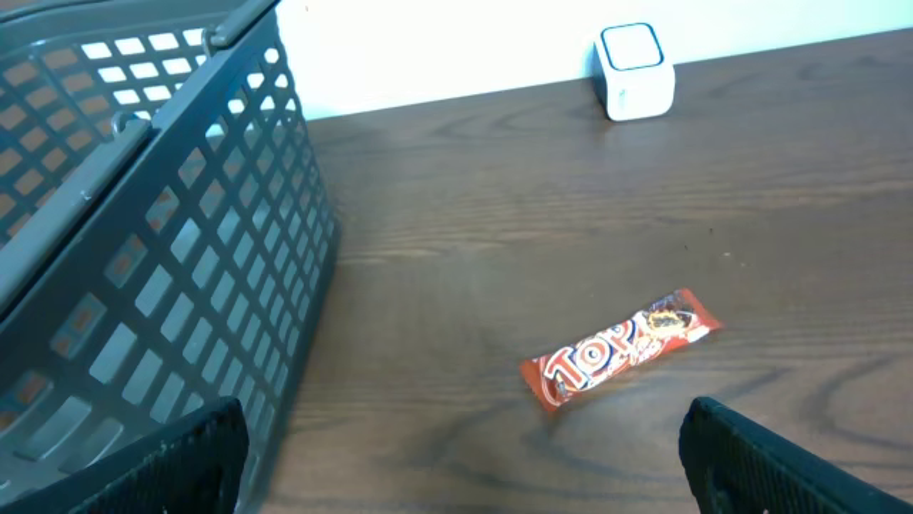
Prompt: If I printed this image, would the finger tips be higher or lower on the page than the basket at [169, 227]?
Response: lower

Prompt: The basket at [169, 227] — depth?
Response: 238 mm

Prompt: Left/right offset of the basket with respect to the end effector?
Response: 151 mm left

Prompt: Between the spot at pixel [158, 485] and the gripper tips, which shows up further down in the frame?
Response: the spot at pixel [158, 485]

